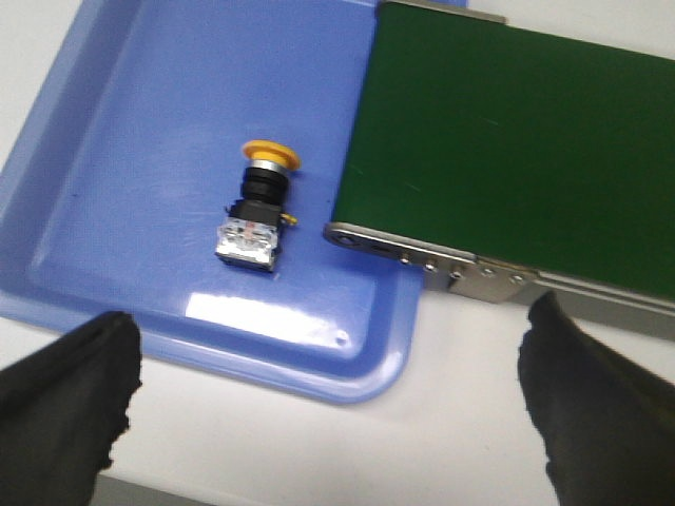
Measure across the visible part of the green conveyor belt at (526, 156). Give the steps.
Physical size ~ 16.5 cm
Edge pixels: (492, 301), (555, 37)
Apparent size = sqrt((555 - 492)**2 + (301 - 37)**2) = 271 px
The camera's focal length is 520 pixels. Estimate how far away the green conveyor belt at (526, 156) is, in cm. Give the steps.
Depth = focal length * physical size / apparent size = 520 * 16.5 / 271 = 31.7 cm
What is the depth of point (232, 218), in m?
0.311
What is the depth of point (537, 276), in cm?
26.9
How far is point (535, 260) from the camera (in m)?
0.269
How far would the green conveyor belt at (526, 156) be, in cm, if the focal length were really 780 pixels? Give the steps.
Depth = focal length * physical size / apparent size = 780 * 16.5 / 271 = 47.5 cm
